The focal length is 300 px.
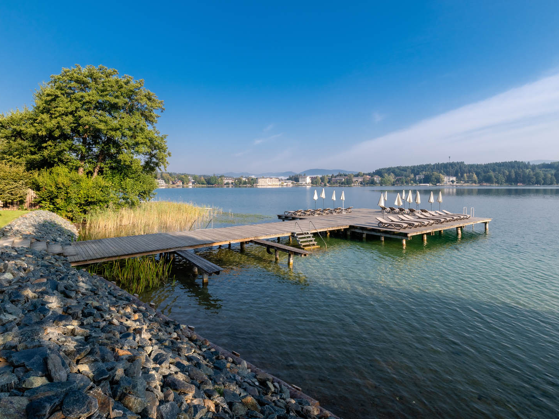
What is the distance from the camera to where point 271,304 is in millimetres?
9005

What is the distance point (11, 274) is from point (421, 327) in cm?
942

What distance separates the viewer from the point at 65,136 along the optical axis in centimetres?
1965

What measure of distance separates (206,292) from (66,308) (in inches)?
209

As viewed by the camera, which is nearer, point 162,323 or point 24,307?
point 24,307

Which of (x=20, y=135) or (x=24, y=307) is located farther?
(x=20, y=135)

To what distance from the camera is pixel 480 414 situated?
5093mm

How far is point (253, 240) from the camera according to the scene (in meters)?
15.6

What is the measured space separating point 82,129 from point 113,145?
7.16 ft

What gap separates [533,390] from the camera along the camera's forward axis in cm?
577

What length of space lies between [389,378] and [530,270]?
1109cm

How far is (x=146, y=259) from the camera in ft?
35.7

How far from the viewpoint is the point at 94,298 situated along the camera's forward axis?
5.97m

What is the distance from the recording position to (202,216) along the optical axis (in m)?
24.2

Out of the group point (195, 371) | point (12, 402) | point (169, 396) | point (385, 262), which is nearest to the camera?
point (12, 402)

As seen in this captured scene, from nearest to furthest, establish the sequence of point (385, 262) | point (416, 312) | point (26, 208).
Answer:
point (416, 312) → point (385, 262) → point (26, 208)

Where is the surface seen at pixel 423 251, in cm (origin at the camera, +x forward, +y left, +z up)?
(1723, -791, -234)

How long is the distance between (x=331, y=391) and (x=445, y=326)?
14.0ft

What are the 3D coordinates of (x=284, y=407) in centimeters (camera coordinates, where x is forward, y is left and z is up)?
(411, -5, -274)

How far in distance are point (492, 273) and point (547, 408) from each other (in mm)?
8545

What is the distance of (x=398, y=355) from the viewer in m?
6.62

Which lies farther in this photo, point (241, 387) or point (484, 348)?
point (484, 348)

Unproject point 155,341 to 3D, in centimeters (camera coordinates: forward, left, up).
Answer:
(485, 213, -224)
